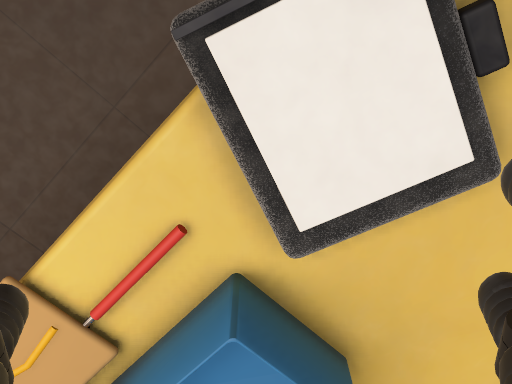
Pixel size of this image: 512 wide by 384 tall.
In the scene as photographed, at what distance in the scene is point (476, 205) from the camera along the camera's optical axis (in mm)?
595

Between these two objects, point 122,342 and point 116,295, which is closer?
point 116,295

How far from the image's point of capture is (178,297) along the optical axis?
647 mm

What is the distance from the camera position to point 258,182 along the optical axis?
52.2 cm

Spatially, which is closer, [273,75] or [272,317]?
[273,75]

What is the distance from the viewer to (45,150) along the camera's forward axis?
4.322ft

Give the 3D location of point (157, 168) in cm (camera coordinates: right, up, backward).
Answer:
(-11.6, 2.8, -57.2)

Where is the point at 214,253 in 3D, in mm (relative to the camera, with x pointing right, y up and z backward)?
(-53, -79, -620)

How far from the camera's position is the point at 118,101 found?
1265mm

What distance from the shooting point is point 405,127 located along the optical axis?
1.616 feet

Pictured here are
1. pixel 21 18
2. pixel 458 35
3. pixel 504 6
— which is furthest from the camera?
pixel 21 18

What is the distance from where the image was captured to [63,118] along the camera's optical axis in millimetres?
1282

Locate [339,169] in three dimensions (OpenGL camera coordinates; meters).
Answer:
(0.088, 0.024, -0.510)

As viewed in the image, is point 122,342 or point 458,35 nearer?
point 458,35

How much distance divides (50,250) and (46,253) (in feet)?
0.035

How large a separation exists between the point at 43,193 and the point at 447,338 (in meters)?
1.128

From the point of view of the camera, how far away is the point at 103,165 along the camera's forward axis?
1.336 meters

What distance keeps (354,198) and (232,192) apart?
0.149m

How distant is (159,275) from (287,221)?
0.659 feet

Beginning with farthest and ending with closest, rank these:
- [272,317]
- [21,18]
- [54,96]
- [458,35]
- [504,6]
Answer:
[54,96], [21,18], [272,317], [504,6], [458,35]

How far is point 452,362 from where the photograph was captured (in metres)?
0.697

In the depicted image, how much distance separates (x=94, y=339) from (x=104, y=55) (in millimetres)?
802

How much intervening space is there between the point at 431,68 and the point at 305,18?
0.434 feet
